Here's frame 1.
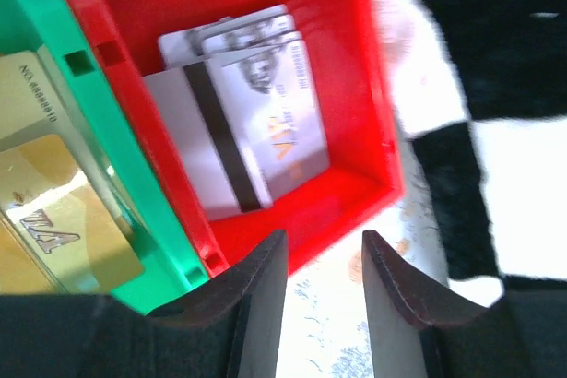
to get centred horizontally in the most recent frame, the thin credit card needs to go right.
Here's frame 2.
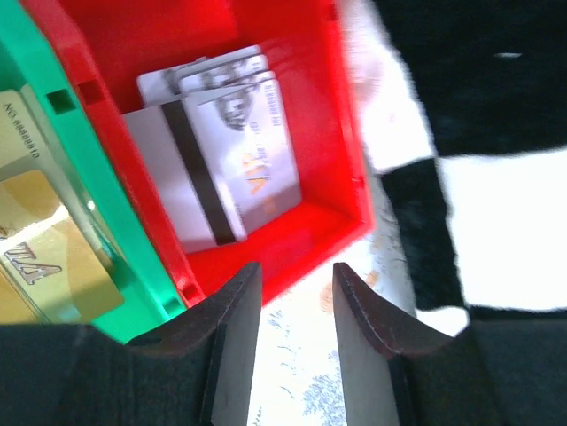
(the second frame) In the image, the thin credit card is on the left.
